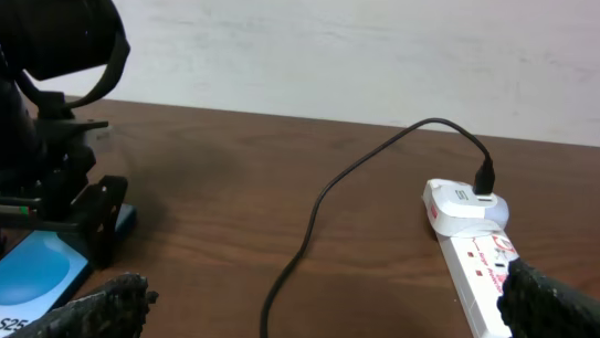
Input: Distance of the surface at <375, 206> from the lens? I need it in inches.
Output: 16.1
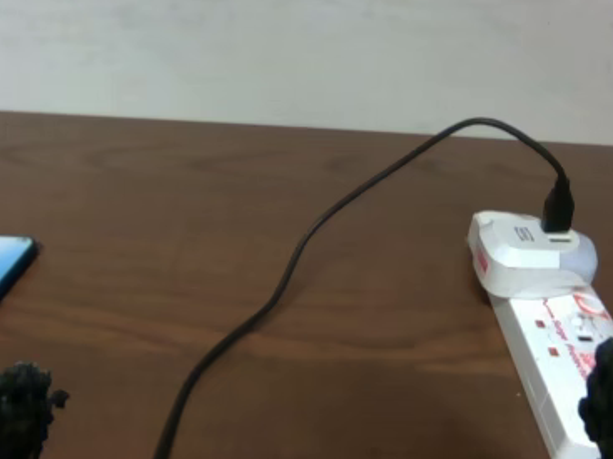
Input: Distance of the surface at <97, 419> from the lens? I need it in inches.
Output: 11.1
